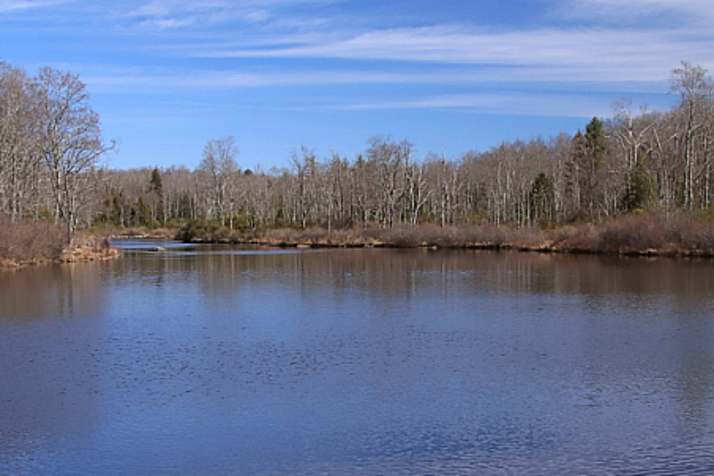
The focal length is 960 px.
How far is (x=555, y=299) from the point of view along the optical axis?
110 ft

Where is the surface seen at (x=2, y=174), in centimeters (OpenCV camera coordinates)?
(-2323, -403, 6454)

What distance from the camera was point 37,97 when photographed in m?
68.5

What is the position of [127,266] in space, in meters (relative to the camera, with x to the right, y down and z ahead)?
(-13.73, 1.79, 58.19)

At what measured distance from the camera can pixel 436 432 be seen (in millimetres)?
13859

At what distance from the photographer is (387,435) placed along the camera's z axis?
13.7 meters

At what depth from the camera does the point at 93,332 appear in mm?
26020

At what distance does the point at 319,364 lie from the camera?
66.2 feet

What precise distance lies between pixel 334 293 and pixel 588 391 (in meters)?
21.6

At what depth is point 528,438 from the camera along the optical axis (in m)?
13.5

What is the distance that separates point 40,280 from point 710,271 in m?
31.7

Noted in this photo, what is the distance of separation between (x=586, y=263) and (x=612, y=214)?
2581 centimetres

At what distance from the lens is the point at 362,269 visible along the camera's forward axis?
52.3 metres

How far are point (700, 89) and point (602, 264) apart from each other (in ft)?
98.0

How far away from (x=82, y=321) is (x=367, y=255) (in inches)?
1583

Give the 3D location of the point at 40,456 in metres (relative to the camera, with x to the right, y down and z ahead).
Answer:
(-4.26, 2.95, 12.93)

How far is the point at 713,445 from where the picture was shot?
13.1 meters
